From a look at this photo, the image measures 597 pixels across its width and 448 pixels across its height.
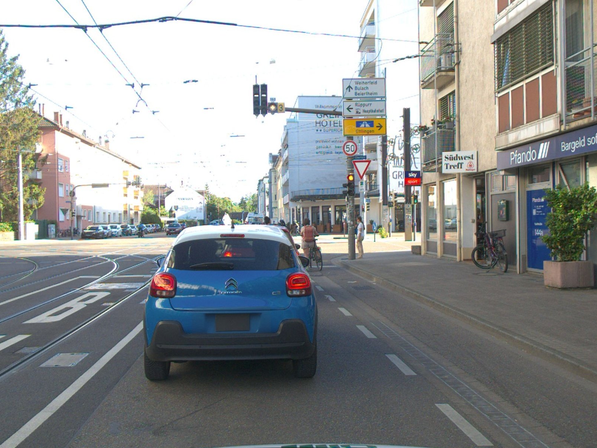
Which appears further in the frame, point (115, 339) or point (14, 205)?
point (14, 205)

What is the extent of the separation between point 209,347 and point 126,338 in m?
3.03

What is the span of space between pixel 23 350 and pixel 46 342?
1.72ft

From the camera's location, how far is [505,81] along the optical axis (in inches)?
575

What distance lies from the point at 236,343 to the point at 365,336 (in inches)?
127

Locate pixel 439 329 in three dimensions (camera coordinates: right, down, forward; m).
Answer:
(2.02, 1.44, 8.63)

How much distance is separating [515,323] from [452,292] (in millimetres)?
3677

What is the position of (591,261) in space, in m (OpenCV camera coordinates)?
(5.54, 0.68, 11.39)

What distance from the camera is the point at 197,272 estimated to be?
563cm

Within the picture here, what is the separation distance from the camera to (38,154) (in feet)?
206

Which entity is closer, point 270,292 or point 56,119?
point 270,292

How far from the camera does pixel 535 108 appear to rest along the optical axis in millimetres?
12922

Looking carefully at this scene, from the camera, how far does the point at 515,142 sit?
1377cm

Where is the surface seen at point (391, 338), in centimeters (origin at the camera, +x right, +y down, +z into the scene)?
(127, 148, 816)

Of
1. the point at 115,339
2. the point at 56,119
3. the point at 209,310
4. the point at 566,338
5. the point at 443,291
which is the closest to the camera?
the point at 209,310

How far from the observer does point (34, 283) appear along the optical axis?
50.4 ft

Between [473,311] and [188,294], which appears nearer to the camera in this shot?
[188,294]

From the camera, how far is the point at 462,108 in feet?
61.9

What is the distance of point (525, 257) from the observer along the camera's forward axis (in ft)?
48.5

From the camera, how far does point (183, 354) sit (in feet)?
17.8

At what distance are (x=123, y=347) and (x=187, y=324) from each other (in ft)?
8.01

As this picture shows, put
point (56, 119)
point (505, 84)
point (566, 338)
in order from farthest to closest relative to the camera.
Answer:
point (56, 119)
point (505, 84)
point (566, 338)

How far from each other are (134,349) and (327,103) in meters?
69.0
